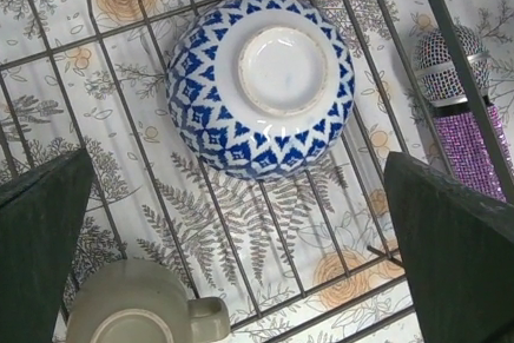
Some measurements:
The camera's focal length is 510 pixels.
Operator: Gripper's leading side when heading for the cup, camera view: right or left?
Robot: Left
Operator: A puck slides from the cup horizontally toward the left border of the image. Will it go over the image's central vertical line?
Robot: No
